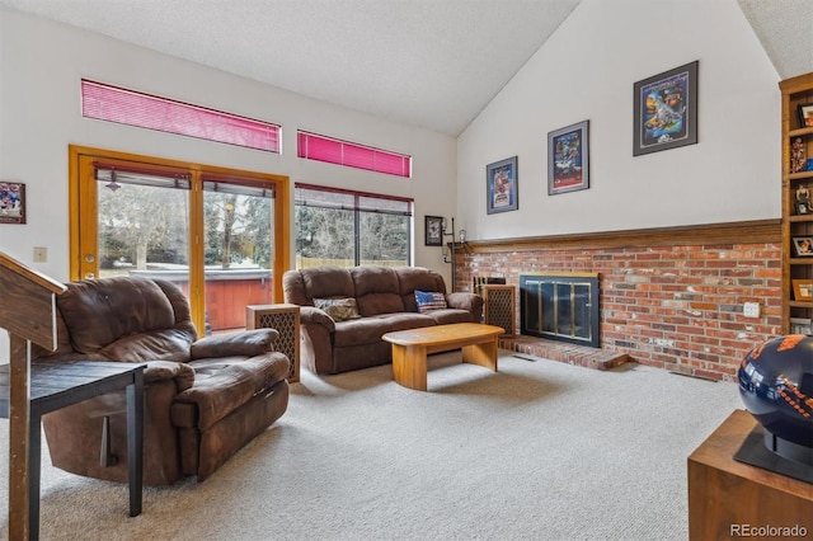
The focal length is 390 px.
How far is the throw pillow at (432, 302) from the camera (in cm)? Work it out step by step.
Endpoints: (415, 301), (446, 301)
Physical size ≈ 37.2 cm
Apparent size = 446 - 415 = 31 px
Distance = focal length · physical size / apparent size = 390 · 37.2 / 31 = 468.0 cm
